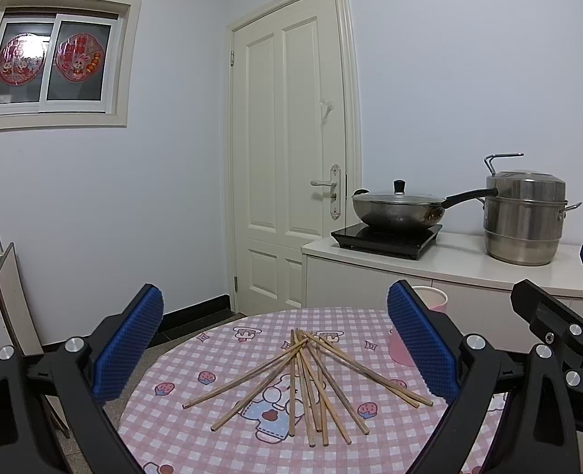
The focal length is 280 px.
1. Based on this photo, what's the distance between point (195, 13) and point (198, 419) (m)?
2.158
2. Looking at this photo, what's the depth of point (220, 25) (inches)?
62.5
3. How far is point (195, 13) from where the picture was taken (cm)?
141.3
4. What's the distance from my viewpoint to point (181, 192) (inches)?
64.3
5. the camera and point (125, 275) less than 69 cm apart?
No.
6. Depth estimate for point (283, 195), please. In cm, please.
153.8
